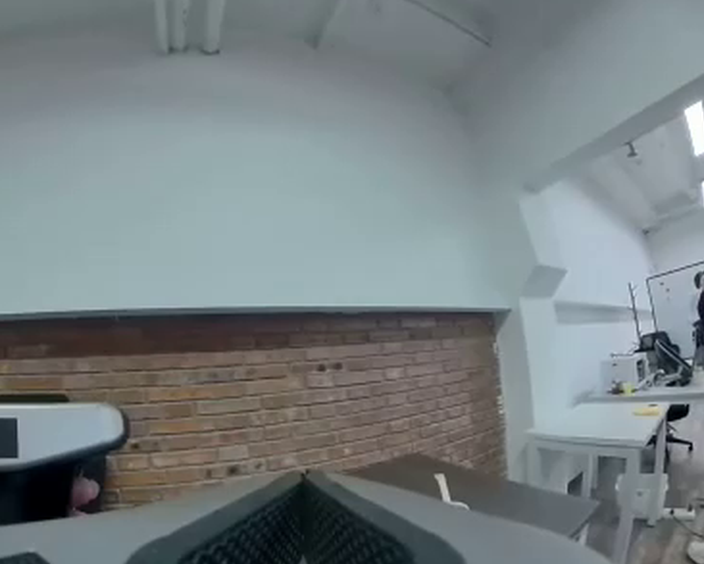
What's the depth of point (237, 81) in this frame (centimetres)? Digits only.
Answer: 122.8
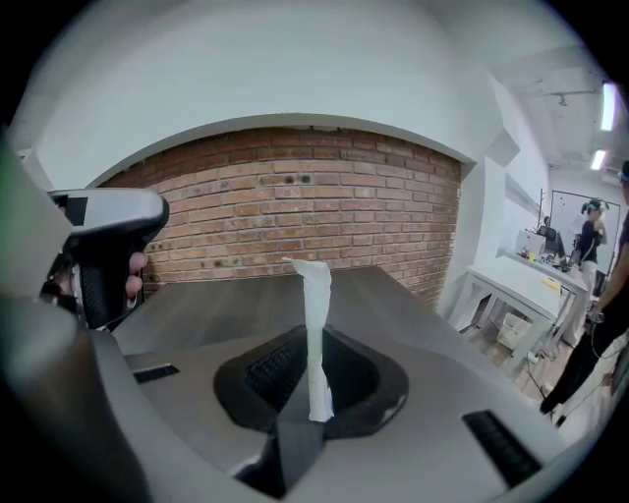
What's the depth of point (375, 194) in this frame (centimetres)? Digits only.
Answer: 66.0
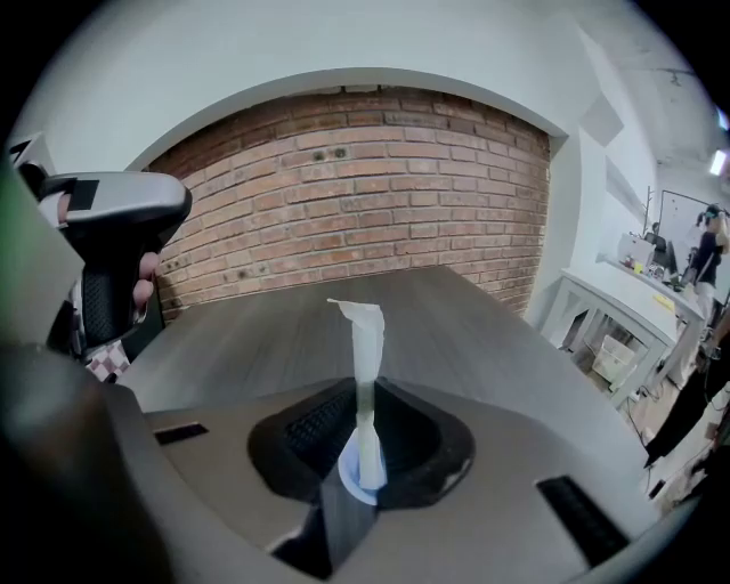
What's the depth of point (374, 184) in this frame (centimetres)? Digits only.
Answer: 51.9
